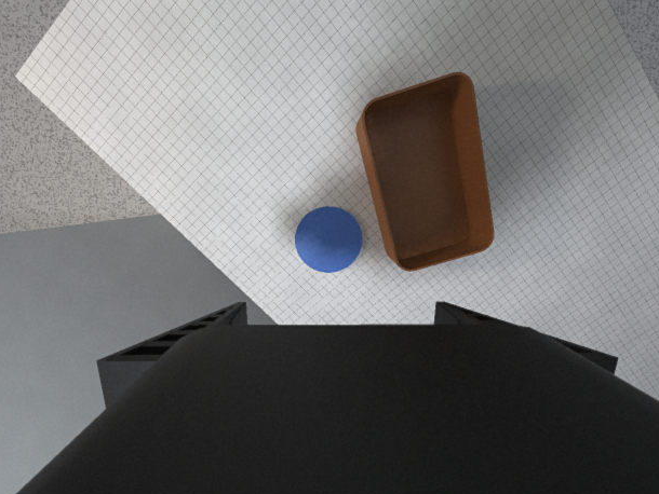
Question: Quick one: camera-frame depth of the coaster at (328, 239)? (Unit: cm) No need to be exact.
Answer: approx. 35 cm

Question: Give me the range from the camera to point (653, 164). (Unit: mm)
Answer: approx. 349 mm

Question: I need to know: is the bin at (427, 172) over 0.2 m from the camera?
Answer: yes

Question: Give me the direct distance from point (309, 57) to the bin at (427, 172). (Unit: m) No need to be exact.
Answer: approx. 0.22 m

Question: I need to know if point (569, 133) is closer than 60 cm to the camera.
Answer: yes

